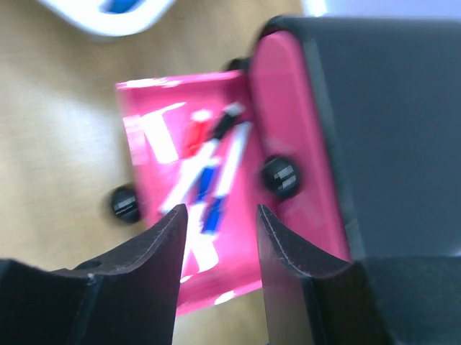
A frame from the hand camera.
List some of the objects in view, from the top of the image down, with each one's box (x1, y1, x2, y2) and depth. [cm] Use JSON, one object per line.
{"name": "black round knob", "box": [223, 58, 249, 71], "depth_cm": 22.8}
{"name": "pink plastic tray", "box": [117, 71, 272, 315], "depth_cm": 22.3}
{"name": "red marker", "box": [182, 109, 212, 159], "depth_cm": 23.3}
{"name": "black round knob", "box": [261, 155, 301, 200], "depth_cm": 17.4}
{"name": "black round knob", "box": [110, 185, 140, 224], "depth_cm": 19.6}

